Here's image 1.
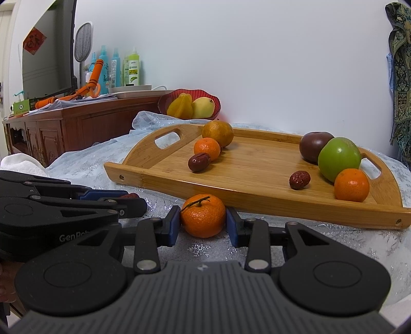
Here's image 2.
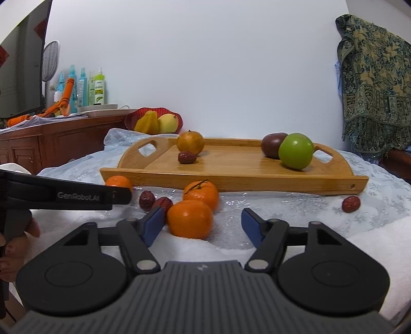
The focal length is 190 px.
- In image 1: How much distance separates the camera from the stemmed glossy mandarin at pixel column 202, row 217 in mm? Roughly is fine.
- About 129 millimeters
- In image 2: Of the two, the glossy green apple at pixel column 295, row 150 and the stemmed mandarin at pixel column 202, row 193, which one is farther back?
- The glossy green apple
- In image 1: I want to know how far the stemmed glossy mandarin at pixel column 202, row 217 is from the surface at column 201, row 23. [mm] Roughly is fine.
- About 819 millimeters
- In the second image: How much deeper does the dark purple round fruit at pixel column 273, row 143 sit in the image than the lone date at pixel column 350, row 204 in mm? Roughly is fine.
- About 166 millimeters
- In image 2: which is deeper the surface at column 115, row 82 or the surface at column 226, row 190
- The surface at column 115, row 82
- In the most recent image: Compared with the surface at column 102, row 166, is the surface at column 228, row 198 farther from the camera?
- Nope
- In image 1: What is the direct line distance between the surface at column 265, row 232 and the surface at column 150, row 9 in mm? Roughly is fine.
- About 1060 millimeters
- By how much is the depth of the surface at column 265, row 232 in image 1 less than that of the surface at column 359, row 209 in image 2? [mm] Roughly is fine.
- 92 millimeters
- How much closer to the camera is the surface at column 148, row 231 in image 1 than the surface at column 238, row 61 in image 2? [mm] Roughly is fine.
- 625 millimeters
